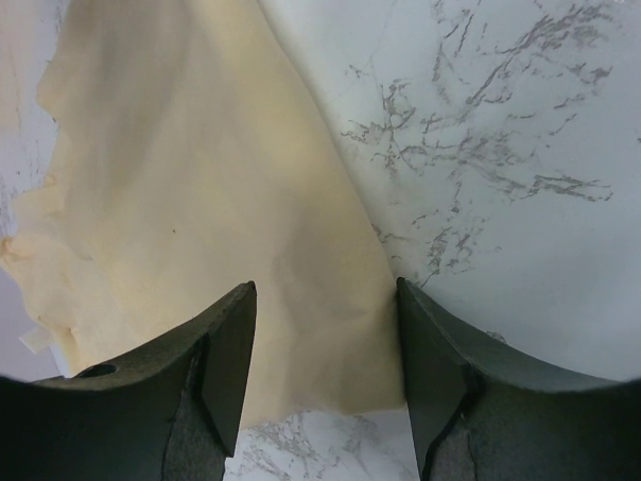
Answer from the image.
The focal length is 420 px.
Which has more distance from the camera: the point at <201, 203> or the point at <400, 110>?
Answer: point at <201, 203>
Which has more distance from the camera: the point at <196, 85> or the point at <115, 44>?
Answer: point at <115, 44>
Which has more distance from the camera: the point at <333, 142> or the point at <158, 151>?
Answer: point at <158, 151>
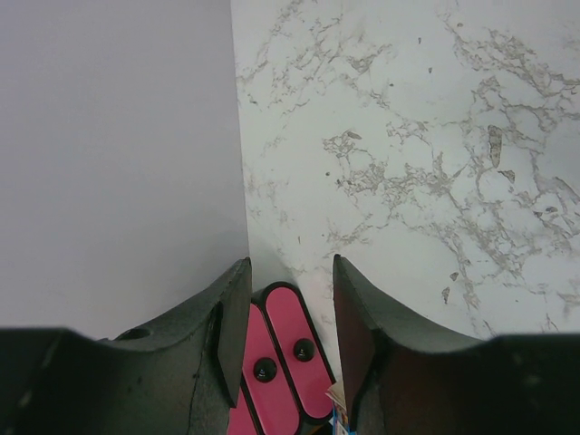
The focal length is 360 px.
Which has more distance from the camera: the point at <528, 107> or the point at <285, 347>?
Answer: point at <285, 347>
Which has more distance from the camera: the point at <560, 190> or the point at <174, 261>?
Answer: point at <174, 261>
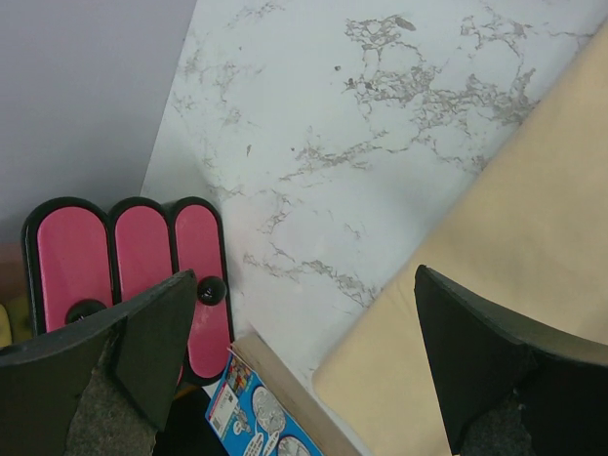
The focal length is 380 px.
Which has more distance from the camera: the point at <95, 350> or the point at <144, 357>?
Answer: point at <144, 357>
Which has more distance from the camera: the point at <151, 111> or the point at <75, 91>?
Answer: point at <151, 111>
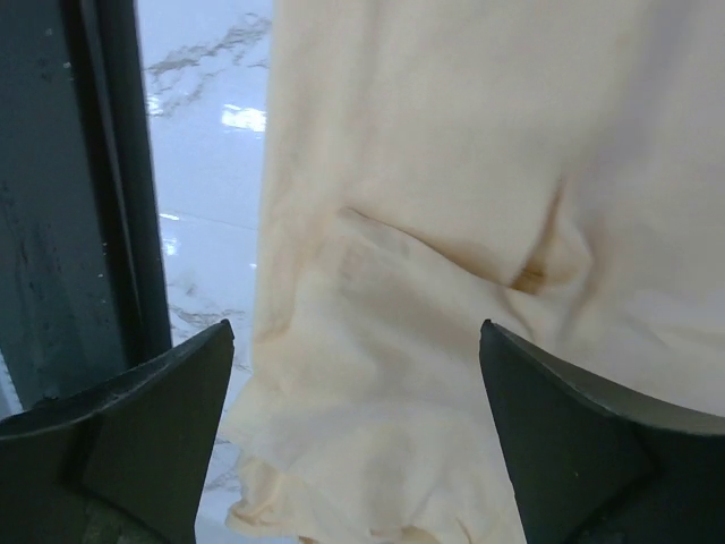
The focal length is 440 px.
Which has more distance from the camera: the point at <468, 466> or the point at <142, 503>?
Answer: point at <468, 466>
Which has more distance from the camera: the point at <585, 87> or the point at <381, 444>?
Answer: point at <381, 444>
